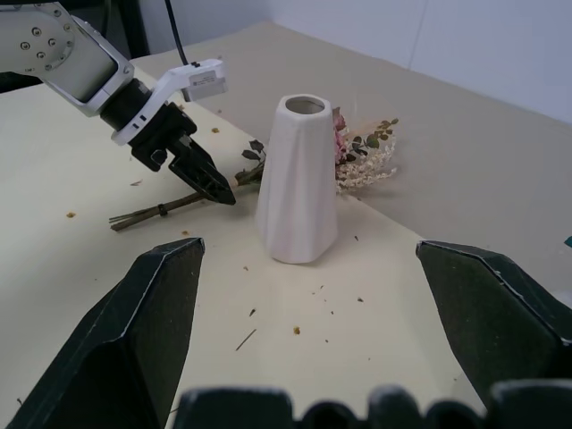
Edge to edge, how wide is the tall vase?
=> about 6.1 centimeters
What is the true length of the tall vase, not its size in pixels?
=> about 15.0 centimeters
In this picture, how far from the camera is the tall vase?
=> about 30.5 centimeters
